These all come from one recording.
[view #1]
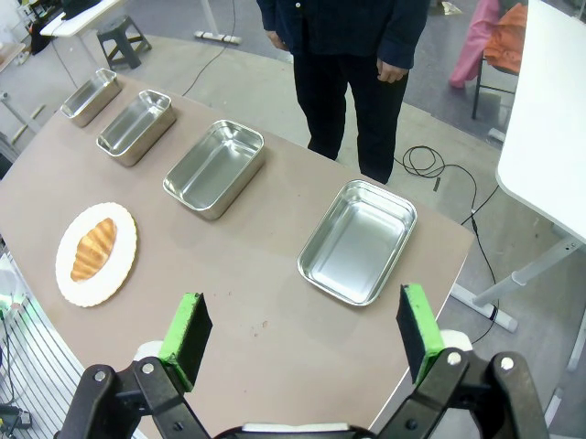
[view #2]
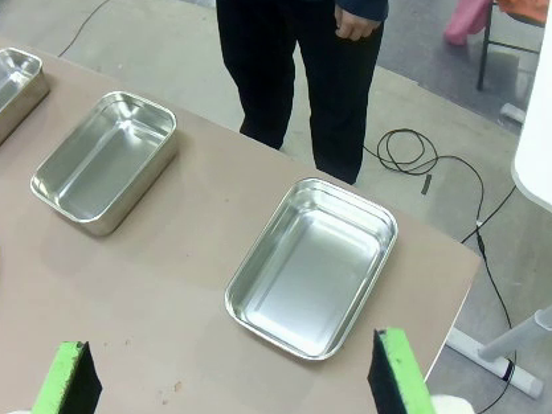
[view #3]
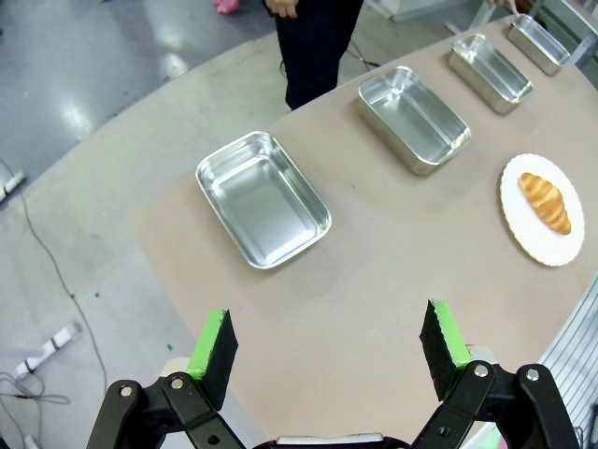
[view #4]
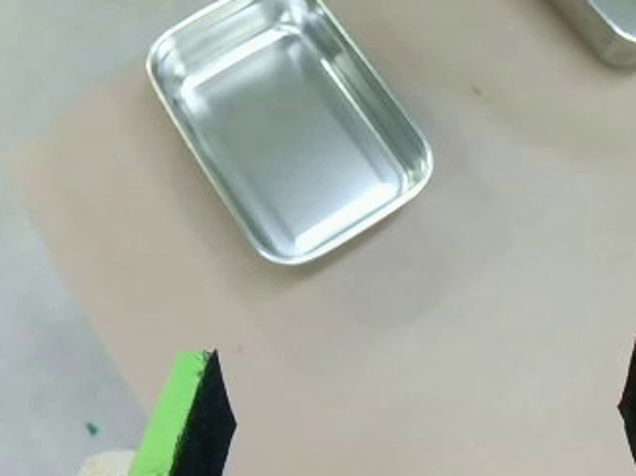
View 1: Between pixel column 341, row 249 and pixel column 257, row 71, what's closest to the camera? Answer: pixel column 341, row 249
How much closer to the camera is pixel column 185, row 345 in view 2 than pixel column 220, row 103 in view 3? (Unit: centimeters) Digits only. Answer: 114.8
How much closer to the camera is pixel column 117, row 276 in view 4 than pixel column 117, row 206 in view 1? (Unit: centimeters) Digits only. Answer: 14.5
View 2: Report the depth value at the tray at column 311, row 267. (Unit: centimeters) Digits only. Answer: 53.6
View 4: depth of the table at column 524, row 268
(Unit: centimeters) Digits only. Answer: 47.0
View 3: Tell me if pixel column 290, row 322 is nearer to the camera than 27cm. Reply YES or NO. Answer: NO
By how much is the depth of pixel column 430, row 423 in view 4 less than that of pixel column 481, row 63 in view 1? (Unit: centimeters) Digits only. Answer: 103.2
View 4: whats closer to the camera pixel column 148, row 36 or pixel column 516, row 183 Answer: pixel column 516, row 183
